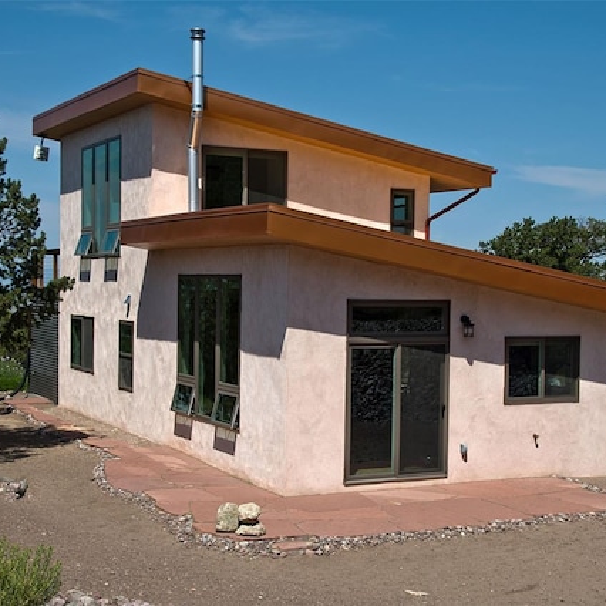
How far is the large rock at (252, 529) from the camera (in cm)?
839.1
